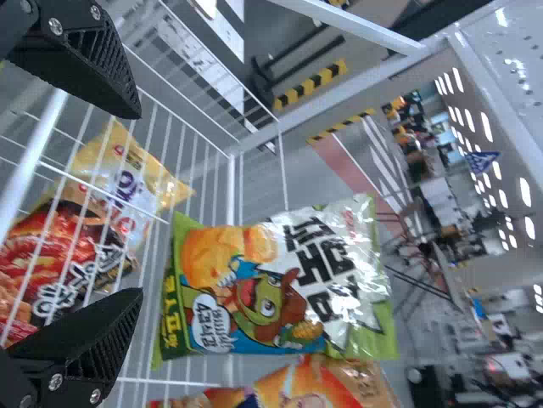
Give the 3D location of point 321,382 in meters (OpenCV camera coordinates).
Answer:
(0.038, 0.149, 0.272)

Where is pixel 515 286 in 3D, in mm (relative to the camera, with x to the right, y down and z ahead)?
(3726, 1320, 5139)

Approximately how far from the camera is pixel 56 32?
0.306 ft

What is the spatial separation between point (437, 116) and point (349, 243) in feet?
19.092

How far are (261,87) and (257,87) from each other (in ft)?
0.227

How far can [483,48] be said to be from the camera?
356 mm

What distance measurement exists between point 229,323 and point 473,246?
237.85 inches

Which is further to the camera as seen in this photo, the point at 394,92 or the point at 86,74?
the point at 394,92

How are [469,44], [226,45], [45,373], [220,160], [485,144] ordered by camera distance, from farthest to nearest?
[485,144], [226,45], [220,160], [469,44], [45,373]

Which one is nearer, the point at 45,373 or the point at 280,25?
the point at 45,373

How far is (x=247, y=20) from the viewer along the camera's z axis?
3.272 metres

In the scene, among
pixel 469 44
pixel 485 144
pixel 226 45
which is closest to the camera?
pixel 469 44

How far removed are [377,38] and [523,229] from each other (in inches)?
234.82

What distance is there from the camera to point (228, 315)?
29.1 cm

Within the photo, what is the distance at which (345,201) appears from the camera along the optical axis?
0.362 meters

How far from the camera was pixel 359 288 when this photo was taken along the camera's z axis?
295 mm

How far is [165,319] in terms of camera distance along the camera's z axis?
305mm

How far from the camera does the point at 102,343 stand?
12.7 cm

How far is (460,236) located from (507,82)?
228.96 inches

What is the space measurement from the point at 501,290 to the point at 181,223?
6.214 m

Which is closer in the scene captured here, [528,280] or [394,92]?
[394,92]

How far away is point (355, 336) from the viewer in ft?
0.921

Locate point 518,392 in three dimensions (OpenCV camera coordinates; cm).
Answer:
(236.2, 185.0, 322.3)
